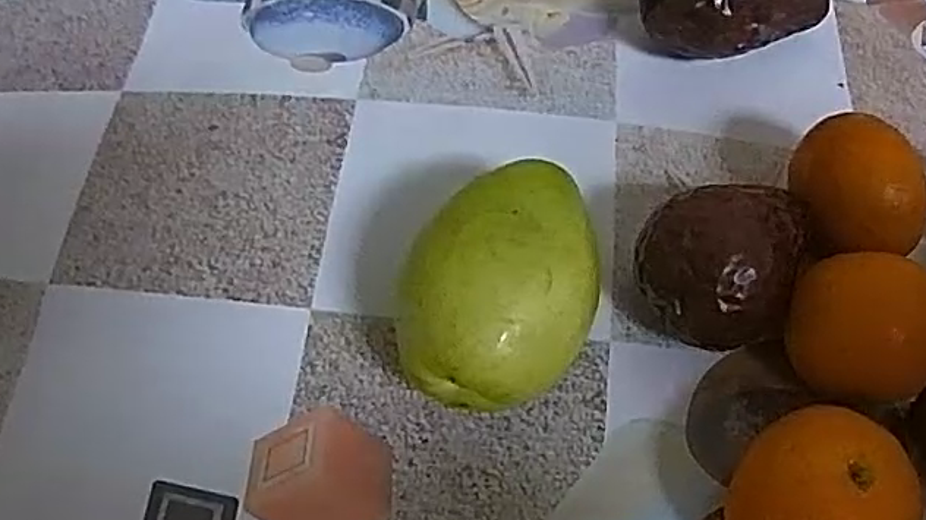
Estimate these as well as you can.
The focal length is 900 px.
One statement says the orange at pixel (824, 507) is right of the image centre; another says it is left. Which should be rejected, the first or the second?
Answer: the second
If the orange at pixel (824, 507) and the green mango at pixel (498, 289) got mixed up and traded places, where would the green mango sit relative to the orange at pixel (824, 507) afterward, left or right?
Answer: right
